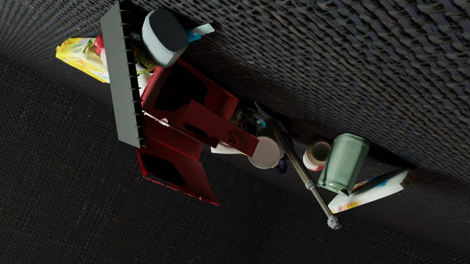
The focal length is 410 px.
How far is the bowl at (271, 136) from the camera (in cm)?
108.4
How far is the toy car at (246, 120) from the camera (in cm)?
94.0
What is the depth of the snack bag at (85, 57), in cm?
103.5
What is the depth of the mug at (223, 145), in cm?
97.8
